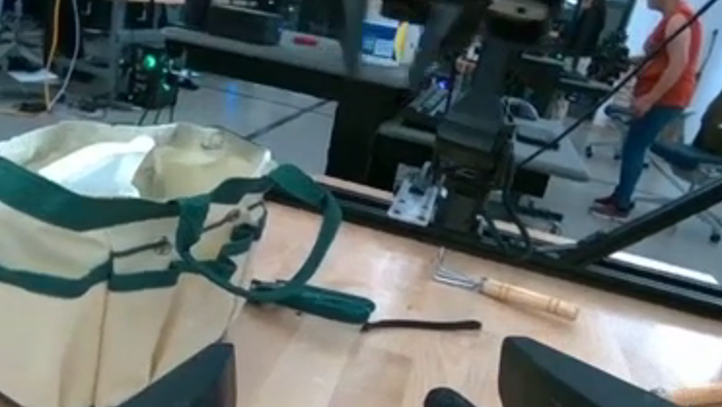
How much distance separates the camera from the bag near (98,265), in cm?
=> 29.5 cm.
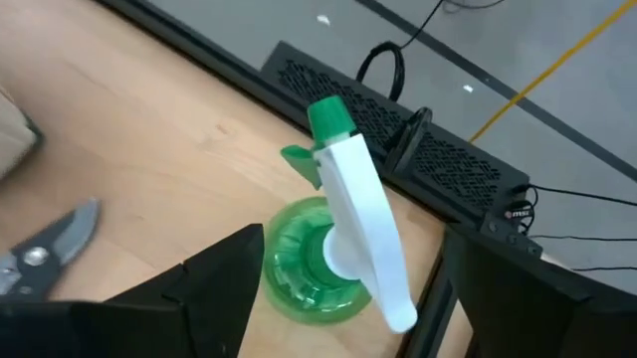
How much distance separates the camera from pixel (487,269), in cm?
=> 8.1 cm.
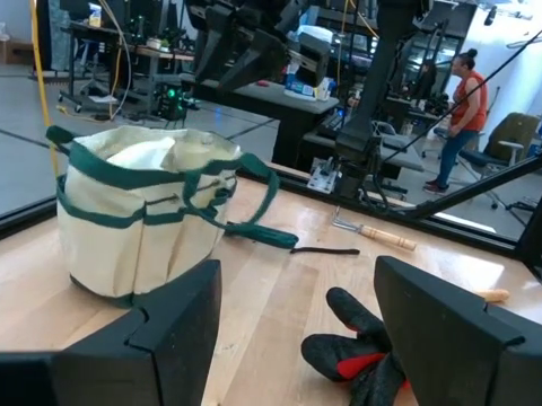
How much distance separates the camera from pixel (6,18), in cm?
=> 503.5 cm.
